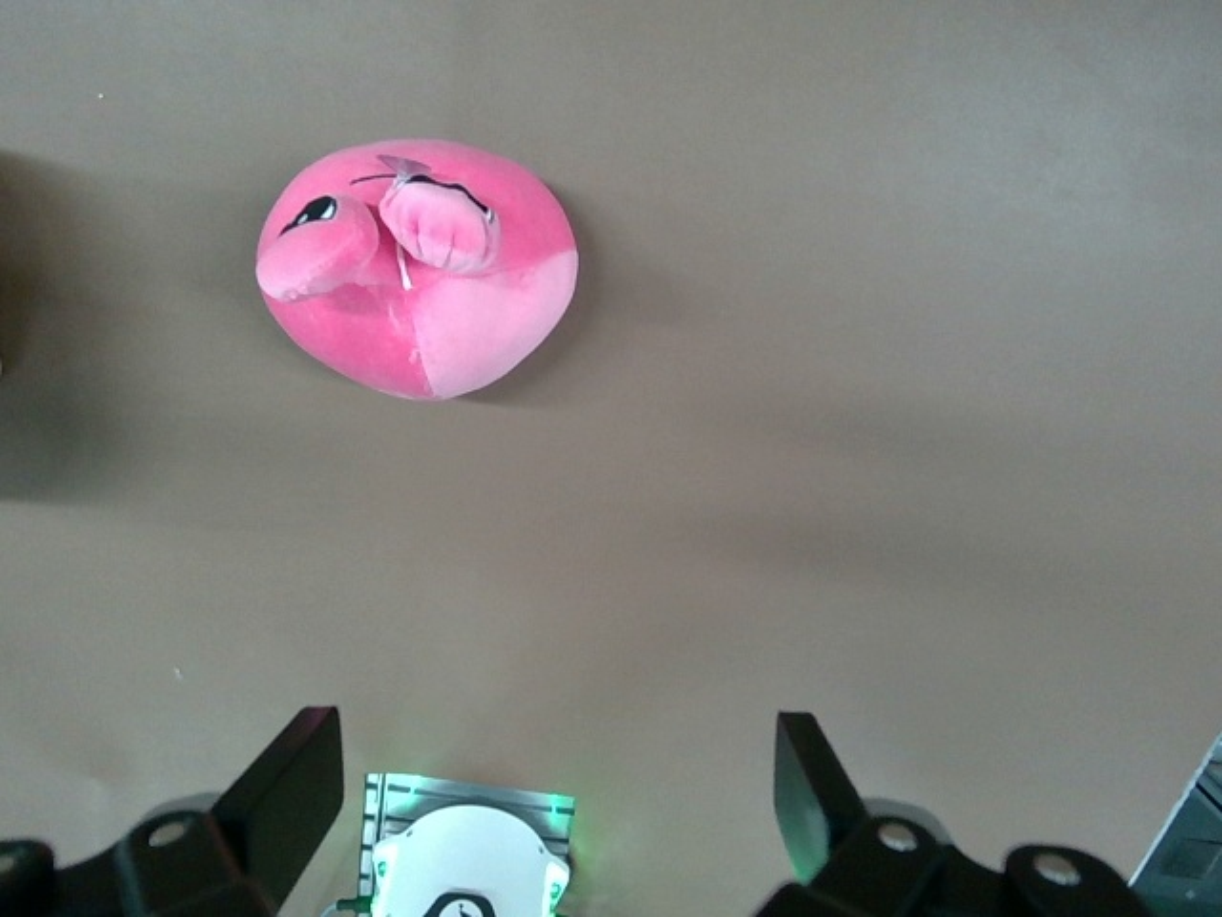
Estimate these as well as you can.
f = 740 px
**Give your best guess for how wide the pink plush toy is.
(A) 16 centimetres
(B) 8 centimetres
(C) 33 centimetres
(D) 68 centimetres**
A

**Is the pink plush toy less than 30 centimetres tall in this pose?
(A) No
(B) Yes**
B

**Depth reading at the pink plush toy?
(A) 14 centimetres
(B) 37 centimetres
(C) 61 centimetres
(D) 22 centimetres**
B

